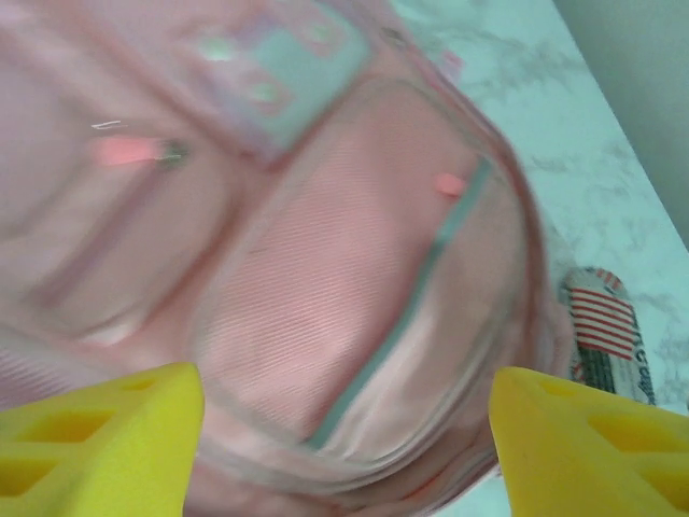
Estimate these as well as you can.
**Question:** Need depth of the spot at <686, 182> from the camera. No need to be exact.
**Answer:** 522 millimeters

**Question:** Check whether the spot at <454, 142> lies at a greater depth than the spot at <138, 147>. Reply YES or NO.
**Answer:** YES

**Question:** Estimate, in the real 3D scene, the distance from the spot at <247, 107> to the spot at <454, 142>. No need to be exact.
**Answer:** 140 millimeters

